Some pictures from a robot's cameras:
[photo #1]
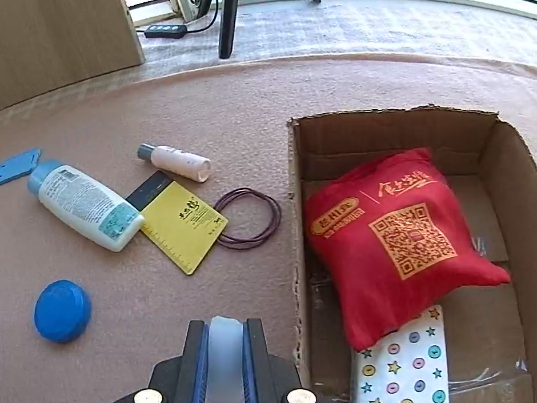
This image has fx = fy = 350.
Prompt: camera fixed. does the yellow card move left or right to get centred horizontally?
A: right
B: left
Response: A: right

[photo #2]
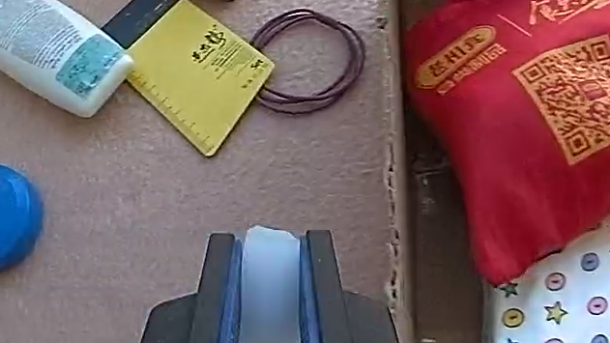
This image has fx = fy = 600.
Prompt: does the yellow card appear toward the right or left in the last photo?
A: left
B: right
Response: A: left

